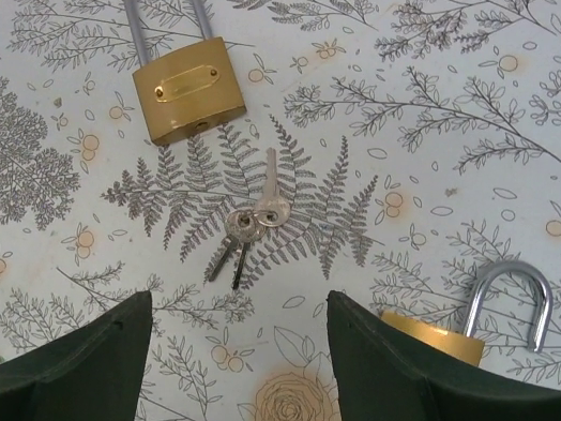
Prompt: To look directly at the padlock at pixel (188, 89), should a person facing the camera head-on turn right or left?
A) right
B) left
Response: A) right

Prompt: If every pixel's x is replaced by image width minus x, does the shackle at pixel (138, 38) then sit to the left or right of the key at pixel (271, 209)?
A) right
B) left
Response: A) right

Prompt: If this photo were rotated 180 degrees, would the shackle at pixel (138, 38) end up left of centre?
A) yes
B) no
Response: B) no

